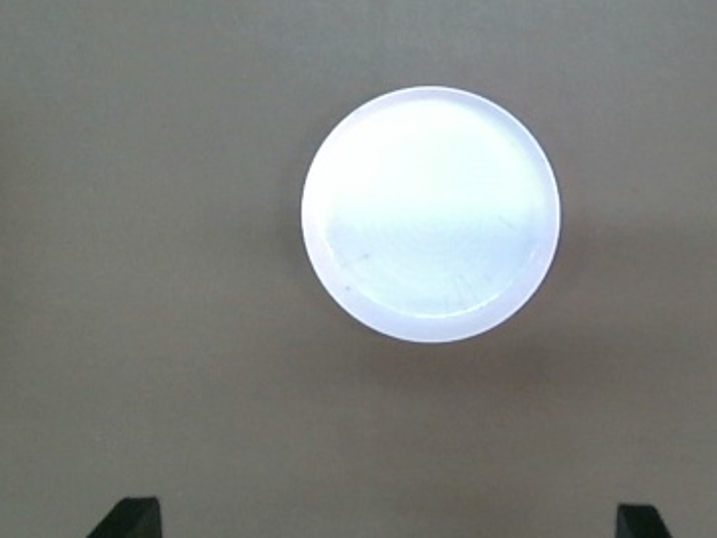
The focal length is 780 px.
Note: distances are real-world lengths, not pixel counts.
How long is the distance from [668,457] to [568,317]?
139 mm

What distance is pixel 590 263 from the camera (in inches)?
22.02

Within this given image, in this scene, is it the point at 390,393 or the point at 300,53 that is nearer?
the point at 300,53

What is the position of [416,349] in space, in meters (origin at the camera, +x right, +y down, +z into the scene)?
(0.046, 0.061, 0.593)

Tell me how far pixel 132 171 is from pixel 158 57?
86 millimetres

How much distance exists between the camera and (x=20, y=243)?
619 mm

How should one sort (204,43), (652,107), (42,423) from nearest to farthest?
(652,107) → (204,43) → (42,423)

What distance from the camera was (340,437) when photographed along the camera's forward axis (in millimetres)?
617

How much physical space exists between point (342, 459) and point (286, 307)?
0.130 meters

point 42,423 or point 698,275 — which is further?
point 42,423

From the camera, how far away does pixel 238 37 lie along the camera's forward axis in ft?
1.839

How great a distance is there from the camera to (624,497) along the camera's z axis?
595 millimetres

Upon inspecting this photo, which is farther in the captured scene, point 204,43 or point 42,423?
point 42,423

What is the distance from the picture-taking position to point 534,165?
536mm

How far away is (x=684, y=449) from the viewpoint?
1.901 ft

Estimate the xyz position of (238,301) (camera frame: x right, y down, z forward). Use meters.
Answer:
(-0.089, 0.024, 0.604)

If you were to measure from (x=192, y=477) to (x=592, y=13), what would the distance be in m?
0.469

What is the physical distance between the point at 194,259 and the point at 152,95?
0.408 feet

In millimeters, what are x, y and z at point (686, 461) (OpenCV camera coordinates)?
(255, 150, 581)

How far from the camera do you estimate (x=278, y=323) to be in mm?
604

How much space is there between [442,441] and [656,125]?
28.9 cm

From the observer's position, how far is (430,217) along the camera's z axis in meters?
0.562

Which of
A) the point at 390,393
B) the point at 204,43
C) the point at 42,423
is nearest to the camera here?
the point at 204,43
